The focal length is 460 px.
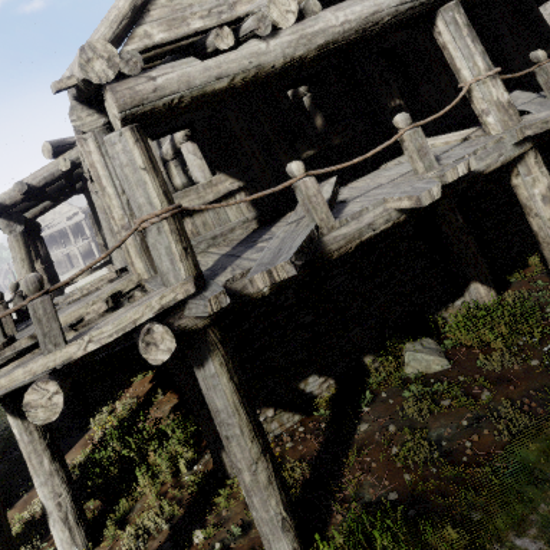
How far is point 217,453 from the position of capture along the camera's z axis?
6631 mm

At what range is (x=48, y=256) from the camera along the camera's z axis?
14.3 m

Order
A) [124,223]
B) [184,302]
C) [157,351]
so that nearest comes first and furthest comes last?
[157,351] < [184,302] < [124,223]

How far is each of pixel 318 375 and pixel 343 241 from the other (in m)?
3.11

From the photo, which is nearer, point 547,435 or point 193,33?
point 193,33

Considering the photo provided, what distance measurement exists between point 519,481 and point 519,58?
7996 millimetres

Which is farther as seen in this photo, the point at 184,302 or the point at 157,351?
the point at 184,302

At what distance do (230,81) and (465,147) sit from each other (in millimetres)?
3213

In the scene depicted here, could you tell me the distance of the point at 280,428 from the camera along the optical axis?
7.23 meters

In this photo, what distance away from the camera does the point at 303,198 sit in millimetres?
4920

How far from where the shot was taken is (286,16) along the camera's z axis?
4973 millimetres

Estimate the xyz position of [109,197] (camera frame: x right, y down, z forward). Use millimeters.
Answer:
(-2296, -1093, 6070)

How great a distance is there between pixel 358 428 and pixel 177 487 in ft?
8.85

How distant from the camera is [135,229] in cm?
435

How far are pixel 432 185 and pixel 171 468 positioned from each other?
5499 mm

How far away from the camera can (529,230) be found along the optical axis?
9.17 metres

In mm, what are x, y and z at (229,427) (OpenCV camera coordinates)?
(-460, 1382, 4567)

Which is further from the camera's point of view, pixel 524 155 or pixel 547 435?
pixel 524 155

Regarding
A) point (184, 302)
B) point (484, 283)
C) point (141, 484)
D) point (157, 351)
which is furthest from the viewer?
point (484, 283)

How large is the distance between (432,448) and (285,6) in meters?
5.29

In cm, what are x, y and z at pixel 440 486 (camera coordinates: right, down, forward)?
(165, 209, 532)

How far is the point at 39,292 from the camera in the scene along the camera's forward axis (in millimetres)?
3949

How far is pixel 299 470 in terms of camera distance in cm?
618
